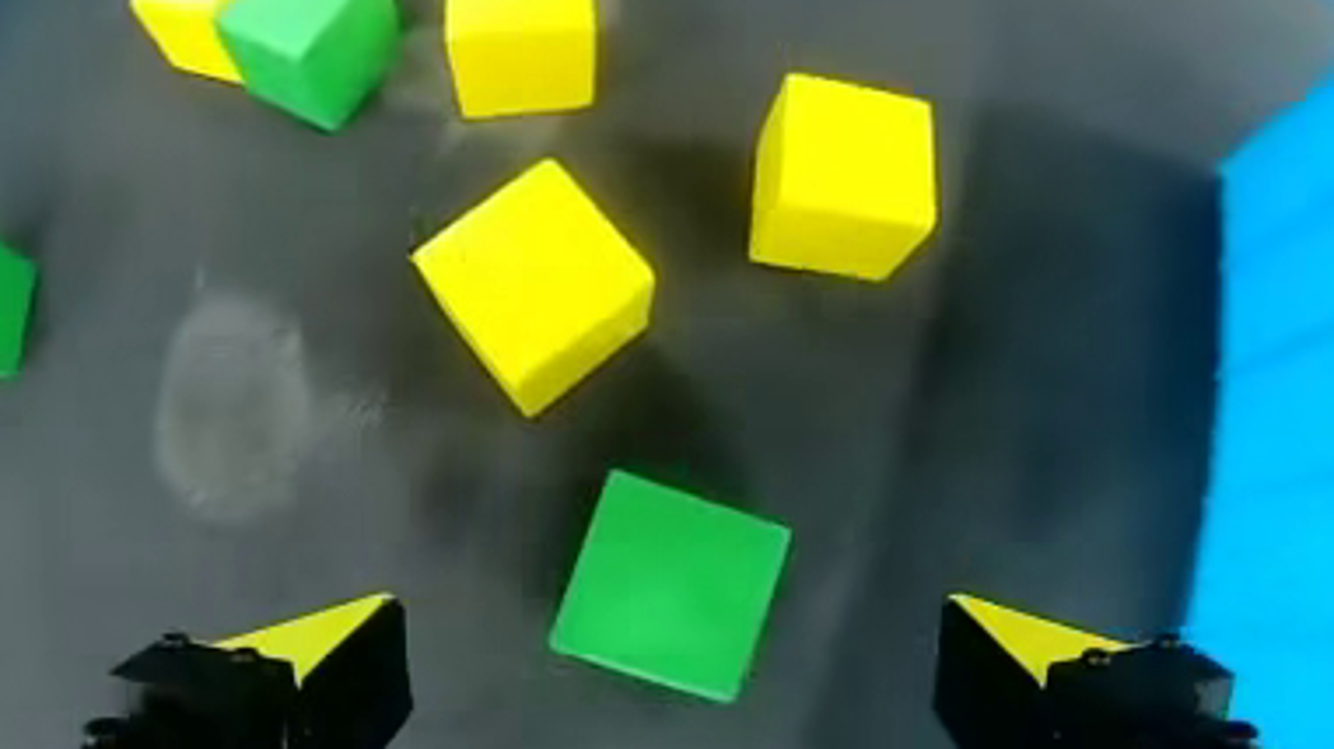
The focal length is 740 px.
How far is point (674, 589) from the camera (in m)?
0.104
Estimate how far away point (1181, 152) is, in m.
0.181
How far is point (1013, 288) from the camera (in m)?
0.159
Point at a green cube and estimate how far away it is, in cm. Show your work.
Position in the image: (670, 586)
Edges: (580, 558), (766, 620)
Apparent span = √((766 - 580)² + (620 - 558)²) = 196 px
Physical span ≈ 2.9 cm
Depth = focal length · physical span / apparent span = 740 · 2.9 / 196 = 10.9 cm
